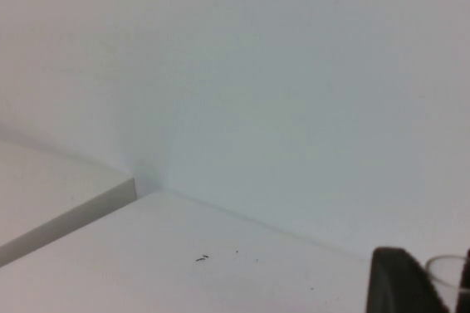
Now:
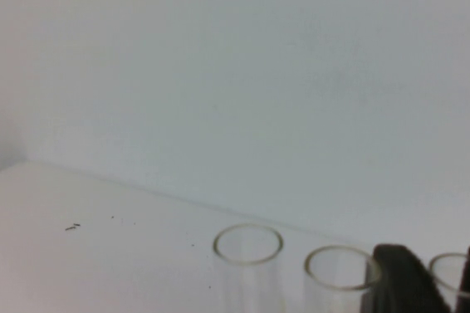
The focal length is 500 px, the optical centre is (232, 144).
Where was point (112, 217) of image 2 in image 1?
[236, 251]
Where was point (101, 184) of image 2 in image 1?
[226, 217]
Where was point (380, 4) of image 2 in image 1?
out of view
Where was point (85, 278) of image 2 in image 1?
[212, 310]
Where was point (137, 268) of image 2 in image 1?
[258, 305]
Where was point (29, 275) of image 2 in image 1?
[164, 301]
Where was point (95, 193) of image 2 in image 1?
[221, 225]
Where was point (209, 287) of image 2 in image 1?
out of view
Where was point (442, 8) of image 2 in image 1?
out of view
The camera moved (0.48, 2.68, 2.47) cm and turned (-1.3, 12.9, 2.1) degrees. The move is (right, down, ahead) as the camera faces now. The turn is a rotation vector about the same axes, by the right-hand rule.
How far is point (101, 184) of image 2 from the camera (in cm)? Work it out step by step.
Match in image 1: (226, 217)
Lens distortion: small
With the camera's turn undone = (226, 217) rotated by (1.3, -12.9, -2.1) degrees = (114, 210)
Disparity in y = 210 - 184 = 26 px
Pixels from centre = 210 - 144 = 66 px
Depth = (focal length * move down - pixels from centre * move ahead) / disparity = (500 * 2.68 - 66 * 2.47) / 26 = (1340 - 163.02) / 26 = 1176.98 / 26 = 45.3 cm
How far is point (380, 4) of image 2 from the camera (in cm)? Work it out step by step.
Match in image 1: out of view, so can't triangulate
Depth: about 30.6 cm
